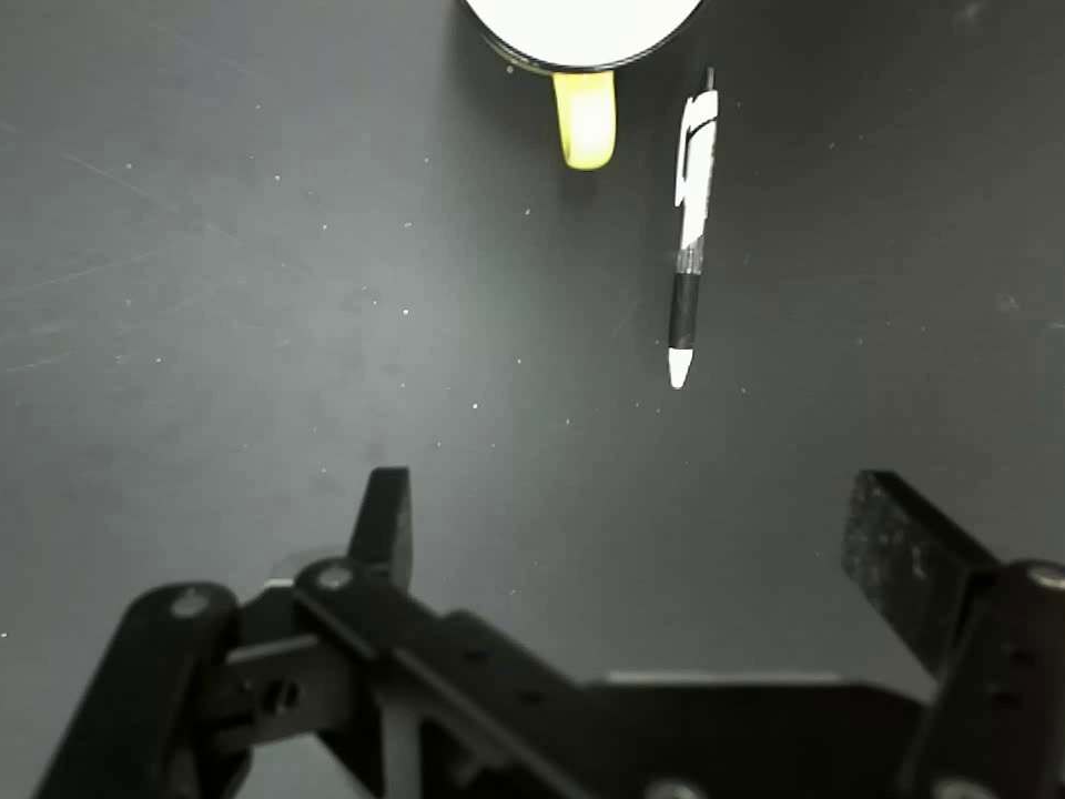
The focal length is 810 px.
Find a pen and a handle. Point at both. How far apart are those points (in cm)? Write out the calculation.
Pen: at (695, 228), depth ≈ 36.2 cm
Handle: at (587, 122), depth ≈ 28.6 cm
Difference across the image ≈ 6.1 cm
Depth difference = 36.2 - 28.6 = 7.6 cm
Distance = √(difference across the image² + depth difference²) = √(6.1² + 7.6²) = 9.7 cm
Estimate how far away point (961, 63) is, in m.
0.347
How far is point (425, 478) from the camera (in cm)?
40.8
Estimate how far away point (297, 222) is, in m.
0.368
